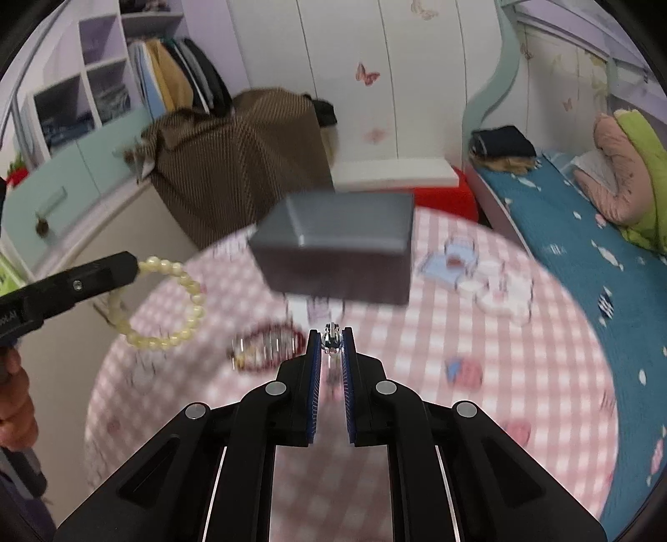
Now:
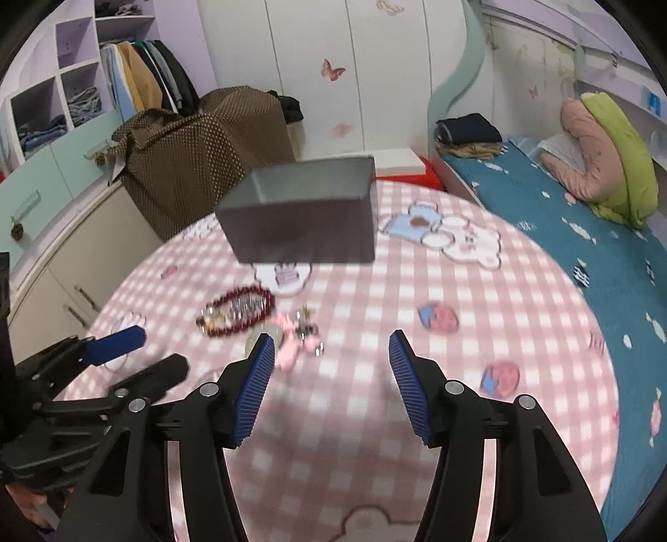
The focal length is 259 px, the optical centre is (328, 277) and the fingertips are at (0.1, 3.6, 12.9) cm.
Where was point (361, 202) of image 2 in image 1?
[403, 252]
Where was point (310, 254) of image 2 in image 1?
[344, 291]
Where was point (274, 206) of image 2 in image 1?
[313, 246]
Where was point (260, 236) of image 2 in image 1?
[295, 275]
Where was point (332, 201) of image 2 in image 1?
[373, 248]
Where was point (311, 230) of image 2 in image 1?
[347, 268]
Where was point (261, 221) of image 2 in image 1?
[297, 261]
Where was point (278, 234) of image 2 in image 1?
[313, 271]
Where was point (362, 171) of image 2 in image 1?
[403, 214]
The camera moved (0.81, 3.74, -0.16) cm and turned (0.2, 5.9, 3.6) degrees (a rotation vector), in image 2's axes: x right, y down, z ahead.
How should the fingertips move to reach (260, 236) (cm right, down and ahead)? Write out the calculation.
In image 1: (295, 275)
Lens distortion: small
Without the rotation = (295, 275) rotated by (-0.2, -5.9, -3.6) degrees = (267, 279)
Parallax in y = 279 − 236 = 43 px
Pixels from centre = 279 − 277 = 2 px
Depth = (focal length × move down − pixels from centre × move ahead) / parallax = (259 × 3.74 − 2 × (-0.16)) / 43 = (968.66 − (-0.32)) / 43 = 968.98 / 43 = 22.5 cm
Right of the camera ≈ -6.1 cm
Down from the camera ≈ -3.7 cm
From the fingertips = (right, down, depth) − fingertips = (-6.1, -3.7, 22.5) − (0.1, 3.6, 12.9) = (-6.2, -7.3, 9.6) cm
Between the fingers? no
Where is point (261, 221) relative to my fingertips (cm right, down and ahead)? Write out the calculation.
In image 1: (297, 261)
Lens distortion: small
Without the rotation = (297, 261) rotated by (-0.2, -5.9, -3.6) degrees = (269, 264)
Parallax in y = 264 − 221 = 43 px
Pixels from centre = 264 − 277 = -13 px
Depth = (focal length × move down − pixels from centre × move ahead) / parallax = (259 × 3.74 − (-13) × (-0.16)) / 43 = (968.66 − 2.08) / 43 = 966.58 / 43 = 22.5 cm
Right of the camera ≈ -6.1 cm
Down from the camera ≈ -5.1 cm
From the fingertips = (right, down, depth) − fingertips = (-6.1, -5.1, 22.5) − (0.1, 3.6, 12.9) = (-6.2, -8.7, 9.6) cm
Between the fingers? no
